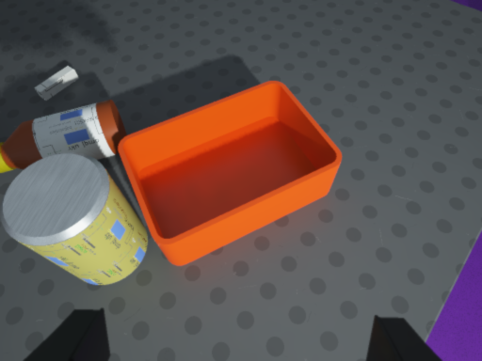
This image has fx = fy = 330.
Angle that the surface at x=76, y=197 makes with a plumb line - 90°
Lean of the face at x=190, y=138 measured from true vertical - 0°
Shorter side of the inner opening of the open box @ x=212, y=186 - 4.6 inches
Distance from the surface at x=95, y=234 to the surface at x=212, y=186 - 5.6 inches
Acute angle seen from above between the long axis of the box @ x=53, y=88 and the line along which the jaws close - 53°
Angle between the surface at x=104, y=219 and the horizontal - 90°
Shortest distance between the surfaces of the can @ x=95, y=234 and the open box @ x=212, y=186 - 0.3 inches
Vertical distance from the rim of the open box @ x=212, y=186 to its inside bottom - 2.0 inches
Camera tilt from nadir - 31°
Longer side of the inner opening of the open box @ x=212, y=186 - 6.9 inches
